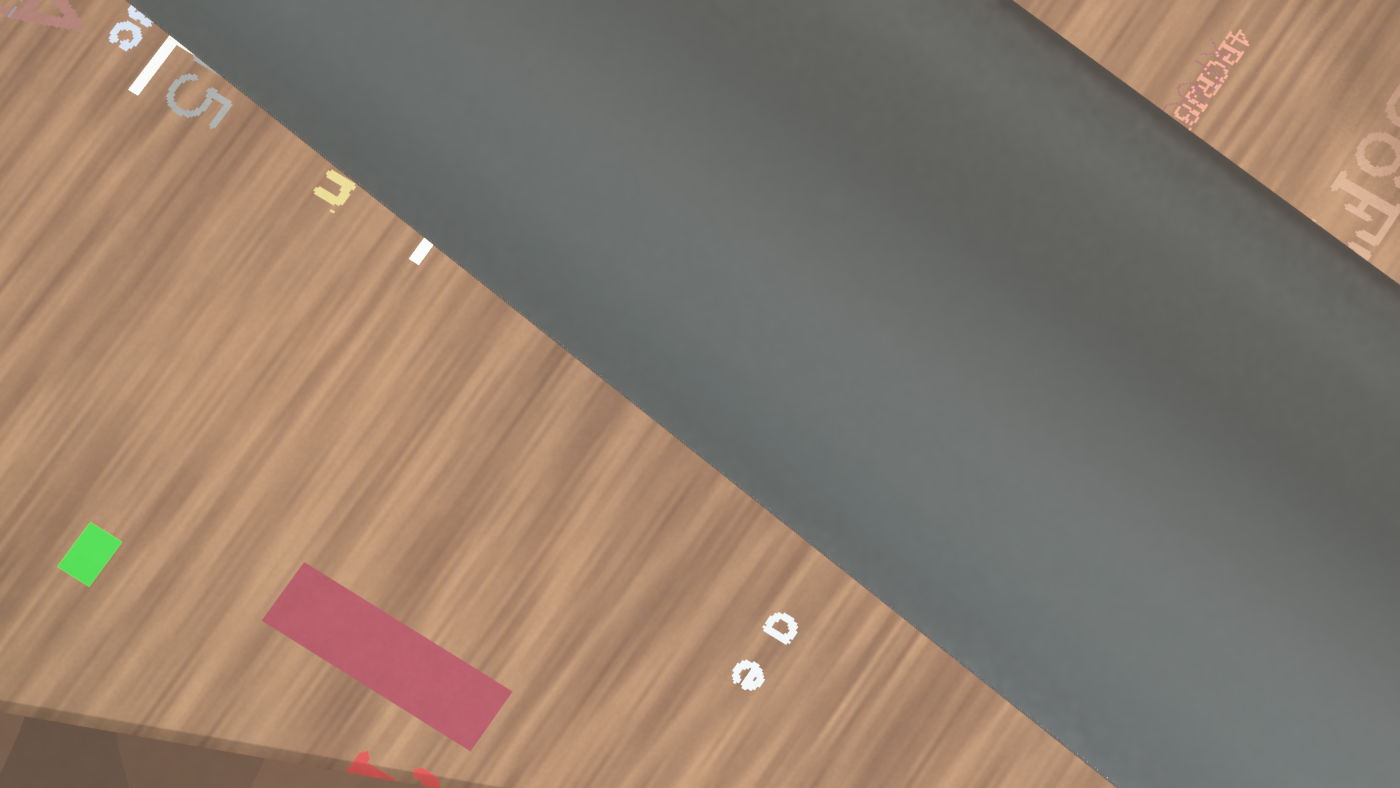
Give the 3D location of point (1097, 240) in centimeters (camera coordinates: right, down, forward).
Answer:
(4.9, -1.9, 66.8)

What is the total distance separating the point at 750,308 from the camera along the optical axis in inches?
26.76

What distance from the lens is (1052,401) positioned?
66.2 cm

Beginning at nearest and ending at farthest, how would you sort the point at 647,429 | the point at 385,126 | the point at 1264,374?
1. the point at 1264,374
2. the point at 385,126
3. the point at 647,429

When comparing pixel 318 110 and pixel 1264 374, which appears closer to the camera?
pixel 1264 374

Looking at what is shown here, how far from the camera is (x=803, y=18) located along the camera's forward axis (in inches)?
26.97

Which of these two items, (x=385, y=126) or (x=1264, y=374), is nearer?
(x=1264, y=374)

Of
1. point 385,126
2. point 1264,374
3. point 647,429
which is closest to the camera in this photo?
point 1264,374

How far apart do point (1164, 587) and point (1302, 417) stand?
26mm

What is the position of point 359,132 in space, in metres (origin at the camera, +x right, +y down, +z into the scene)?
(-0.045, -0.034, 0.713)

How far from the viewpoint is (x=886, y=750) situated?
99.1cm

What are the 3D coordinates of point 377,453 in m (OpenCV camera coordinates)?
(-0.060, 0.011, 1.015)

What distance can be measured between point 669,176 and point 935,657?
12.85 inches

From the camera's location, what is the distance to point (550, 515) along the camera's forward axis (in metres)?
1.010

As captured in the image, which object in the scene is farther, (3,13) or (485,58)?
(3,13)

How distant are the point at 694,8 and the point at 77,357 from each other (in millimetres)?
359

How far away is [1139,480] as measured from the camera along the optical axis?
65.7cm

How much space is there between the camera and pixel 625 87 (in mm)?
687

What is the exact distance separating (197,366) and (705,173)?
355mm

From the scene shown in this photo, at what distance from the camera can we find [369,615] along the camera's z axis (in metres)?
1.003

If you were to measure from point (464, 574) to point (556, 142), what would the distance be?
0.323m

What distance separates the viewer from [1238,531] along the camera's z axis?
0.652 m
